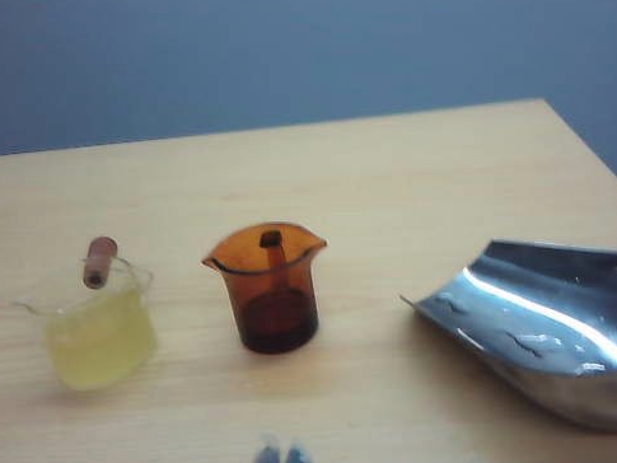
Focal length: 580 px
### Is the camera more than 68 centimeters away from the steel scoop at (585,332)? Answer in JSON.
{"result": false}

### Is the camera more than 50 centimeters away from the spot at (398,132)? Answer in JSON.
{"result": true}

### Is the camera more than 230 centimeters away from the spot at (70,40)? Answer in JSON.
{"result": false}

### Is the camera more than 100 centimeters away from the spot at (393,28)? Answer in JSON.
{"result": true}

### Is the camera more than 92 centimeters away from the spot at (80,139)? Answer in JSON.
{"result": true}

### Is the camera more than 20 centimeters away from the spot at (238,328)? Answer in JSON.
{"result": true}

